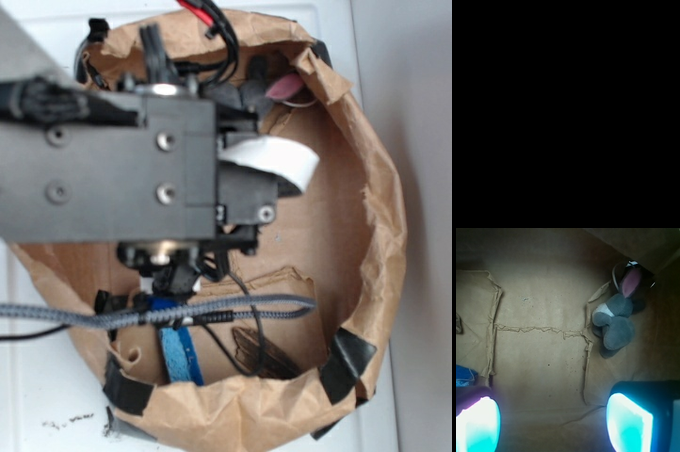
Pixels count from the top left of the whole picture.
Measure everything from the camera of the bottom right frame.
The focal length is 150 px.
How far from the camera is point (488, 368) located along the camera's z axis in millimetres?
155

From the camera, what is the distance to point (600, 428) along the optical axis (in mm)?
188

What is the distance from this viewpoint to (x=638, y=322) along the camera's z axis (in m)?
0.173

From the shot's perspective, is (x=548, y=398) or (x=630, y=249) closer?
(x=630, y=249)

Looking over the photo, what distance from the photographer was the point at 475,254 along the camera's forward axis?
0.145 metres

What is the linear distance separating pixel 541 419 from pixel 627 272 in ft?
0.573

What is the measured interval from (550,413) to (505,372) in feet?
0.231

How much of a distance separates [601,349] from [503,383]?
4.58 inches

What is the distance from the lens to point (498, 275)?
15.9 centimetres

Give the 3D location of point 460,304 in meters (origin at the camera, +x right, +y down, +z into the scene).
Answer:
(-0.113, -0.038, 0.148)

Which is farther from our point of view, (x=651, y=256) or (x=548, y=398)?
(x=548, y=398)

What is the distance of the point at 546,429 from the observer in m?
0.174

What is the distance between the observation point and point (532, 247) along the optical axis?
0.150 m

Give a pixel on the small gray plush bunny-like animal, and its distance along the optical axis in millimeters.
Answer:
(615, 324), 139 millimeters

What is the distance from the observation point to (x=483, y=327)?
0.155 m

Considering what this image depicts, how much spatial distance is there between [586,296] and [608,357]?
0.074m

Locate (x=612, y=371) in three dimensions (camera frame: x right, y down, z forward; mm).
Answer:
(52, 37, 186)
